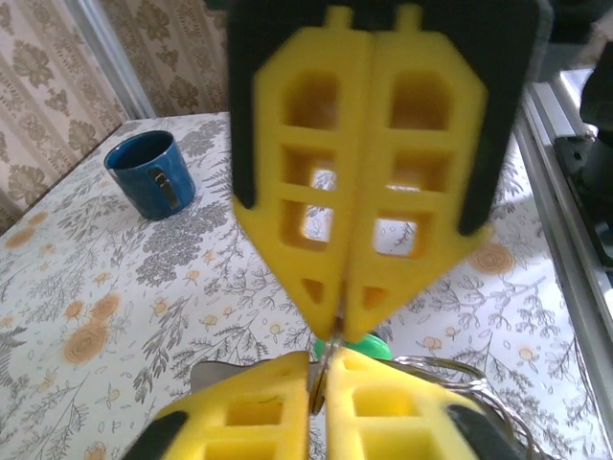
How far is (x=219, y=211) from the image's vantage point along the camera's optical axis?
1.579ft

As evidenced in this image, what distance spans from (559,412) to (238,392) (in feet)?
0.877

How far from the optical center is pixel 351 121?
6.6 centimetres

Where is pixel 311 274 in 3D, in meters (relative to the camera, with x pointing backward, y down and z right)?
(-0.077, 0.009, 0.000)

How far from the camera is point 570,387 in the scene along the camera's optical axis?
25.6 centimetres

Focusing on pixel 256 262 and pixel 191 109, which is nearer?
pixel 256 262

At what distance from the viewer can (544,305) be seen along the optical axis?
30.3 cm

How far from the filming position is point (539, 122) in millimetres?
486

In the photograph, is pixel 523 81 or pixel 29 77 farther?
pixel 29 77

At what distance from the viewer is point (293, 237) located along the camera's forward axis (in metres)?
0.081

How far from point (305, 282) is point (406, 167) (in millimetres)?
32

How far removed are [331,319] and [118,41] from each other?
0.829 m

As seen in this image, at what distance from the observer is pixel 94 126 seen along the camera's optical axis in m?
0.714

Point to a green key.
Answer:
(350,347)

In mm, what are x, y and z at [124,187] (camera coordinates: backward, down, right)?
(-456, -53, -228)

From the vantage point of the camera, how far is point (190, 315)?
366 millimetres

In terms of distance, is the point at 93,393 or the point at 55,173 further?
the point at 55,173

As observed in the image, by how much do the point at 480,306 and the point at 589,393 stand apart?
9.1cm
